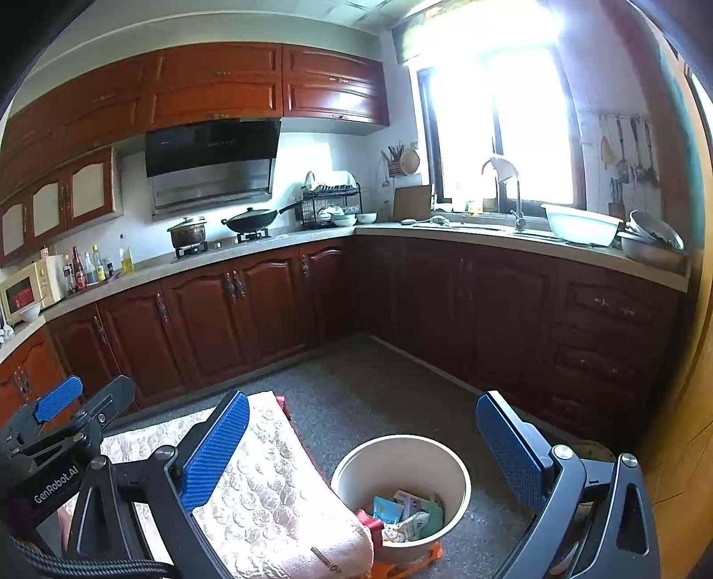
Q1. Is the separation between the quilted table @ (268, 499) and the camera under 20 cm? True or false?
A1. false

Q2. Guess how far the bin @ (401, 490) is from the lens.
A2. approximately 61.3 cm

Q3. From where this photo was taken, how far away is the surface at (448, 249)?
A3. approximately 118.2 cm

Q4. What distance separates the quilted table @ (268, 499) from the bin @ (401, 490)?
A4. approximately 40.9 cm

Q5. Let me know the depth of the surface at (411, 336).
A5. approximately 159.4 cm

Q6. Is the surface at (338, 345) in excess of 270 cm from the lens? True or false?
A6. false

